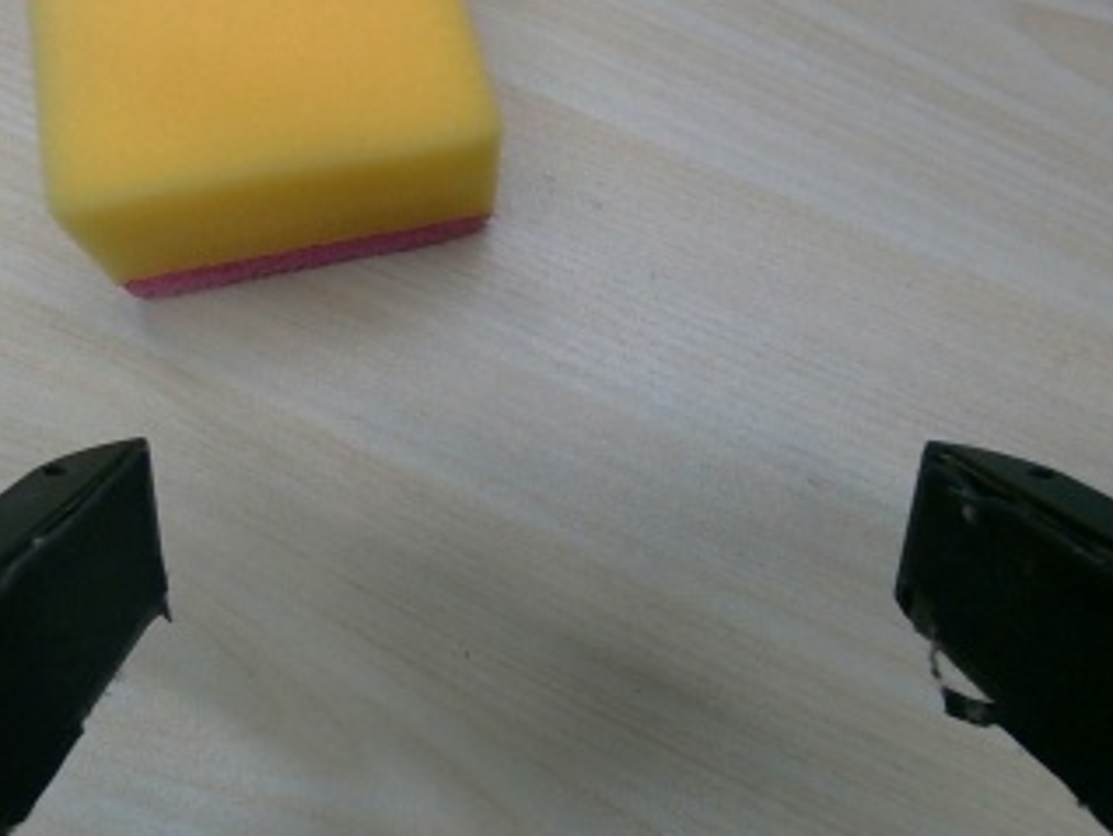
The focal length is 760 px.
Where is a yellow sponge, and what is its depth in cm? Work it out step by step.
Location: (260, 120)
Endpoints: (40, 146), (498, 146)
Size in pixels = 498 − 40 = 458 px
True size ≈ 6.9 cm
Distance = focal length × true size / size in pixels = 760 × 6.9 / 458 = 11.4 cm
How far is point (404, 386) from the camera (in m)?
0.139
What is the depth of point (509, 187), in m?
0.150
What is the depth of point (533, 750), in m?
0.125
